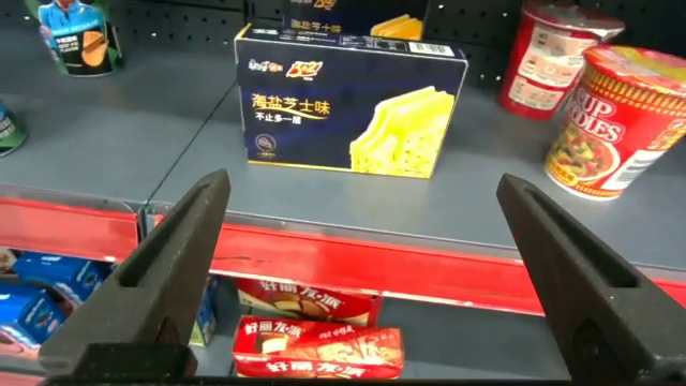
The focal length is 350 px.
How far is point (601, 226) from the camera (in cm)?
27.6
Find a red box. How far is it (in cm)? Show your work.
Location: (316, 349)
Endpoints: (233, 346), (402, 347)
Apparent size = √((402 − 233)² + (347 − 346)²) = 169 px
Physical size ≈ 23.8 cm
Depth = focal length × physical size / apparent size = 350 × 23.8 / 169 = 49.3 cm
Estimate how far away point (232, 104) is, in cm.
36.7
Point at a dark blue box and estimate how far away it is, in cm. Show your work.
Location: (348, 102)
Endpoints: (240, 93), (452, 113)
Apparent size = √((452 − 240)² + (113 − 93)²) = 213 px
Physical size ≈ 15.5 cm
Depth = focal length × physical size / apparent size = 350 × 15.5 / 213 = 25.5 cm
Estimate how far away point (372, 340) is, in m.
0.502
